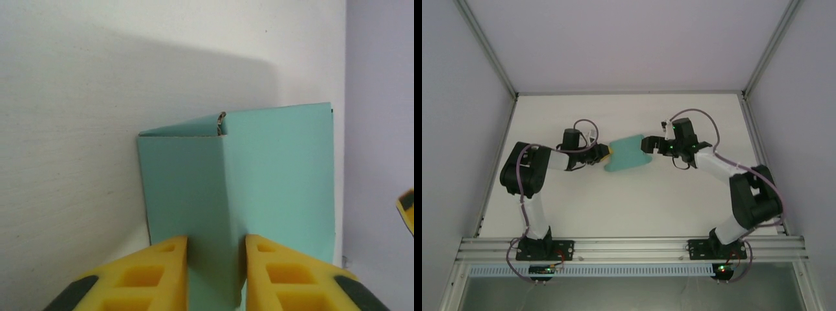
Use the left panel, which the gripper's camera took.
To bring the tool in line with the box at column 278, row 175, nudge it right.
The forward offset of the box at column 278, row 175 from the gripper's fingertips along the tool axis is 3.0 cm.
